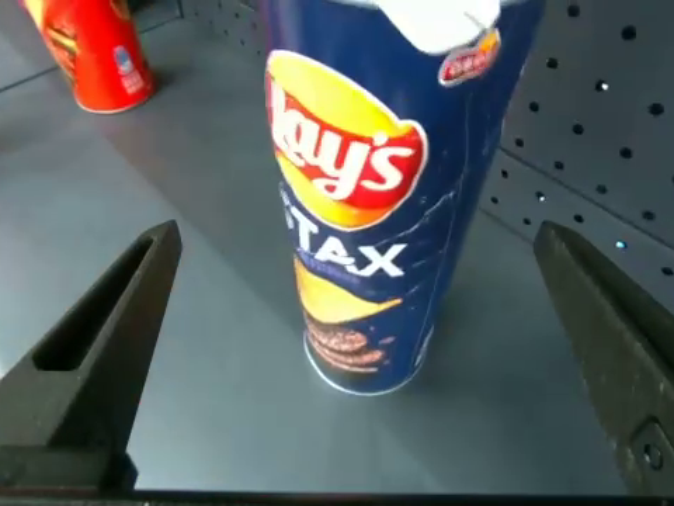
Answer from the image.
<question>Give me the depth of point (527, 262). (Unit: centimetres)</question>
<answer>29.8 cm.</answer>
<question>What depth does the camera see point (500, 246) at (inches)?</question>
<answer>12.0 in.</answer>
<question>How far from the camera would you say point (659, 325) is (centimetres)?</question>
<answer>8.8 cm.</answer>
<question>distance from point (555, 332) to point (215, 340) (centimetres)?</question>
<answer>19.3 cm.</answer>
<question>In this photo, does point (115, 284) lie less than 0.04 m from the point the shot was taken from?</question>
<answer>No.</answer>
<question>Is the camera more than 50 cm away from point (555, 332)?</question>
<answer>No.</answer>
